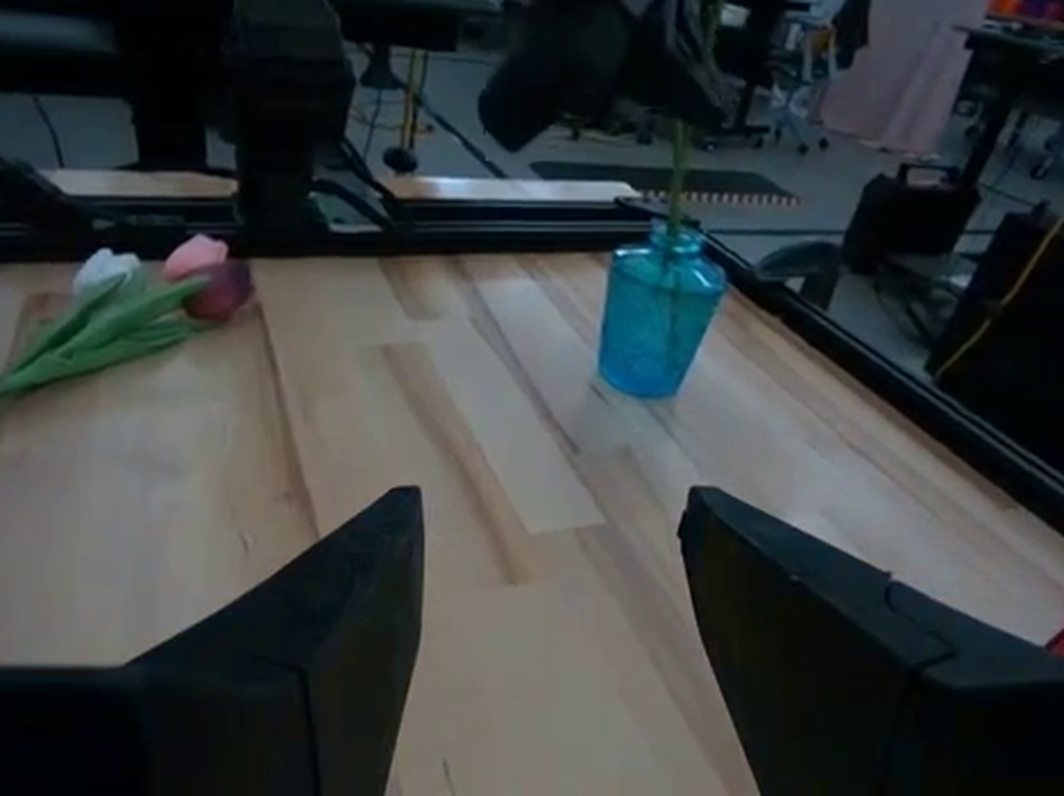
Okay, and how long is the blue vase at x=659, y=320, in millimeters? It's about 104mm long.
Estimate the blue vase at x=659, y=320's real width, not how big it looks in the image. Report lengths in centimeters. I'd say 6.3cm.
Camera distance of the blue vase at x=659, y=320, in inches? The depth is 16.9in.
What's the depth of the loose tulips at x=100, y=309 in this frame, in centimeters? I'd say 40.7cm.
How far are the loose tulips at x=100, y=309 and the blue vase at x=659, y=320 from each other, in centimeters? 31.5cm or so.
